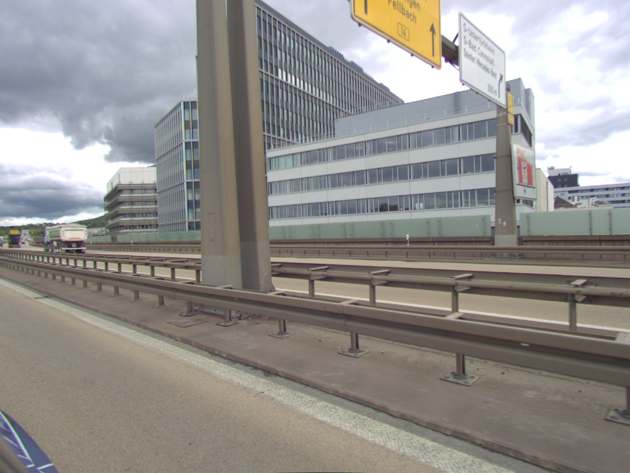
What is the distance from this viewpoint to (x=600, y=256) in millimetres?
15506

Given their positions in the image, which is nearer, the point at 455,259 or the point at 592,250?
the point at 592,250

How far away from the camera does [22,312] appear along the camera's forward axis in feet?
28.0

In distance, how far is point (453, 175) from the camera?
44.8 m

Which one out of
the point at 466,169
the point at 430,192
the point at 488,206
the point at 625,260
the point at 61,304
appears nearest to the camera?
the point at 61,304

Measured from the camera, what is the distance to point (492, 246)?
17181 millimetres

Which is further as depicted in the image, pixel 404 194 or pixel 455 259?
pixel 404 194

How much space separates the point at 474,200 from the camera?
4342cm

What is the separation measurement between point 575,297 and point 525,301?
295 cm

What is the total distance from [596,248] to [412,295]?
36.4 ft

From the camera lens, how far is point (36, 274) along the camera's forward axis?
17.5 meters

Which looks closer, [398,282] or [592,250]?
[398,282]

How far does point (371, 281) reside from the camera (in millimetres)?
5885

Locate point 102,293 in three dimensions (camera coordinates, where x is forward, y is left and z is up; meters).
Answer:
(10.59, 5.63, -1.48)

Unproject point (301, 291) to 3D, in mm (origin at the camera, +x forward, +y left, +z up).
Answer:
(8822, 294, -1199)

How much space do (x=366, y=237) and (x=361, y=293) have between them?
51.6 ft

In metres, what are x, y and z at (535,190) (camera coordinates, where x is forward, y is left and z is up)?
(18.82, -10.77, 2.17)

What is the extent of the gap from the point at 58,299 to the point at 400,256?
16126mm

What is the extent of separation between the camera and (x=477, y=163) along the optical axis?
43.8 meters

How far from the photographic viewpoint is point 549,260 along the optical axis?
1576 cm

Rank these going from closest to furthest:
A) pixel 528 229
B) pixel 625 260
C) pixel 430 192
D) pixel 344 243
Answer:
pixel 625 260 < pixel 528 229 < pixel 344 243 < pixel 430 192

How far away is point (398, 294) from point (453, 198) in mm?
39891

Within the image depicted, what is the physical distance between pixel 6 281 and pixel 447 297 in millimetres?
17030
